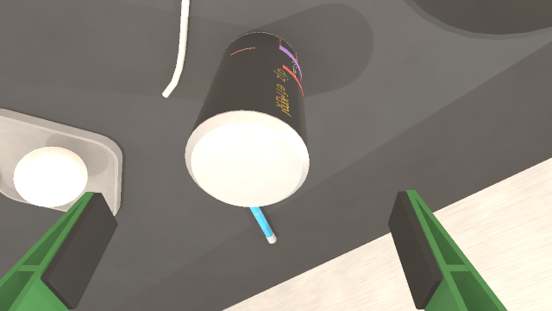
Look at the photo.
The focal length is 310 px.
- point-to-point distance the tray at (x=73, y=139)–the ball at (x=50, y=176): 1.8 inches
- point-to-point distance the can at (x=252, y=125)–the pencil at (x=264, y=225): 9.5 inches
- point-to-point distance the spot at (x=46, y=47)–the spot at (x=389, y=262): 20.1 inches
